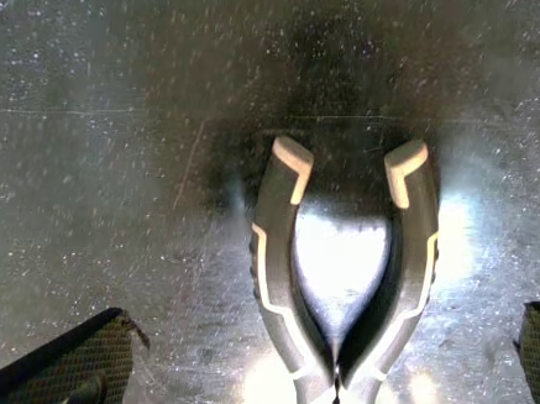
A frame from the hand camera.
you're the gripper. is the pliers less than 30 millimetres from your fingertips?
no
